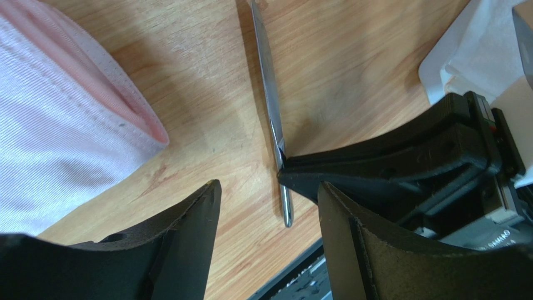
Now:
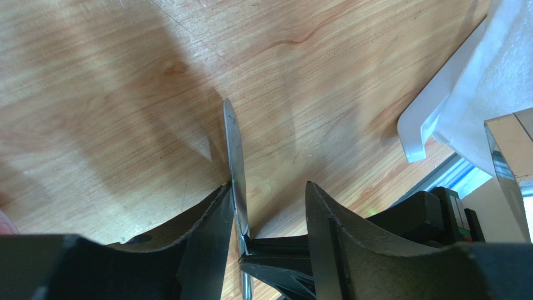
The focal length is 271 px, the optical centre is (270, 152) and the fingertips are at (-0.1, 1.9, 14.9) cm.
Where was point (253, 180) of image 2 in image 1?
[304, 111]
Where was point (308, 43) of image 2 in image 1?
out of view
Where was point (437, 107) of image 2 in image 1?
[452, 50]
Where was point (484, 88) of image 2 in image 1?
[493, 26]
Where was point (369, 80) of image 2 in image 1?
[394, 27]
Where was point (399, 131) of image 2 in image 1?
[420, 77]
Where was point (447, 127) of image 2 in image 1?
[460, 63]
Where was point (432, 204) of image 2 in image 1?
[459, 100]
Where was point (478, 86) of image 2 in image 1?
[488, 24]
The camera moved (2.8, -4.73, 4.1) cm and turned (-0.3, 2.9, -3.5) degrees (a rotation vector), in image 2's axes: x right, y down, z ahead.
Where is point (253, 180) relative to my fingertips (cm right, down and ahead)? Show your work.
In image 1: (304, 111)
Lens distortion: small
Without the rotation = (304, 111) rotated by (0.3, -2.9, 3.5) degrees = (293, 111)
Parallax in y = 111 - 180 = -69 px
Pixels from centre = 111 - 152 = -41 px
Depth = (focal length * move down - pixels from centre * move ahead) / parallax = (271 * (-4.73) - (-41) * 4.1) / (-69) = (-1281.83 - (-168.1)) / (-69) = -1113.73 / (-69) = 16.1 cm
Right of the camera = (x - centre x) * depth / focal length = (253 - 270) * 16.1 / 271 = -1.0 cm
Down from the camera = (y - centre y) * depth / focal length = (180 - 152) * 16.1 / 271 = 1.7 cm
Offset = (right, down, depth) - fingertips = (-1.0, 1.7, 16.1) - (-0.1, 1.9, 14.9) = (-0.9, -0.2, 1.2) cm
Between the fingers? maybe
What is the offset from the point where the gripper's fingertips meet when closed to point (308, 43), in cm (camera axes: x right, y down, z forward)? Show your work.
In image 1: out of view, so can't triangulate
Estimated depth ~ 13.0 cm
Right of the camera = (x - centre x) * depth / focal length = (308 - 270) * 13.0 / 271 = 1.8 cm
Down from the camera = (y - centre y) * depth / focal length = (43 - 152) * 13.0 / 271 = -5.2 cm
Offset = (right, down, depth) - fingertips = (1.8, -5.2, 13.0) - (-0.1, 1.9, 14.9) = (1.9, -7.1, -1.9) cm
Between the fingers? no
